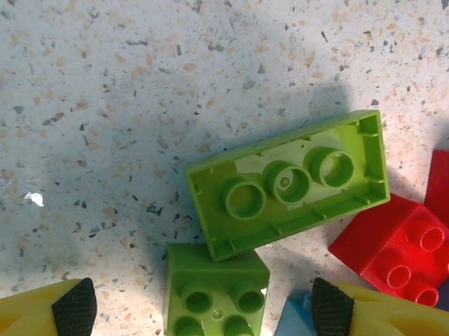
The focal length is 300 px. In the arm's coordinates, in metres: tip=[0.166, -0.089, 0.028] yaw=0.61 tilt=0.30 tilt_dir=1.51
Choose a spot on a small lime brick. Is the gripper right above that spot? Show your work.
Small lime brick: pixel (215, 297)
Spot straight below the gripper: (203, 294)
Gap right in the picture ≈ 0.005 m
Gap up in the picture ≈ -0.003 m
Picture right, in the arm's axes = (cos(yaw), sin(yaw)) = (cos(0.61), sin(0.61)) = (0.820, 0.573)
Picture up, in the arm's axes = (-sin(yaw), cos(yaw)) = (-0.573, 0.820)
Move = gap right · picture right + gap up · picture up = 0.005 · (0.820, 0.573) + (-0.003) · (-0.573, 0.820) = (0.006, 0.000) m
New position = tip + move = (0.166, -0.089) + (0.006, 0.000) = (0.172, -0.089) m
Distance to move = √(0.006² + 0.000²) = 0.006 m
Lined up (within 0.02 m)? 0.006 < 0.02, so yes
